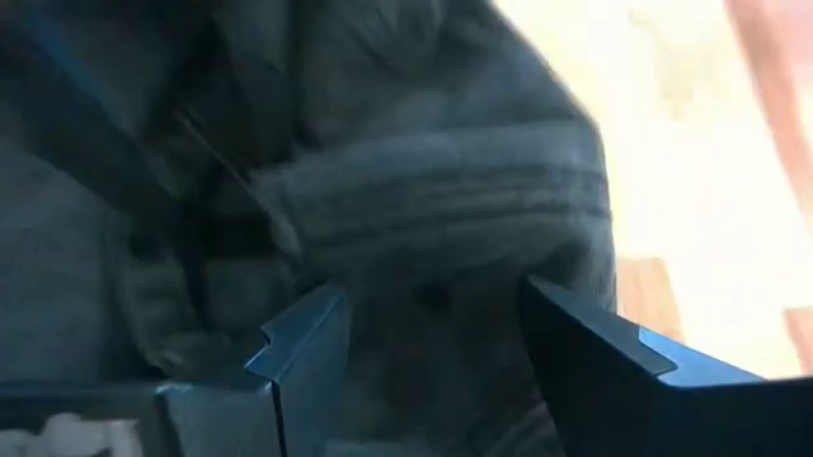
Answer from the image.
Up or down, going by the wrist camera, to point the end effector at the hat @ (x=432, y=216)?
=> up
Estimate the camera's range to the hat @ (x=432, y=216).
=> about 119 millimeters
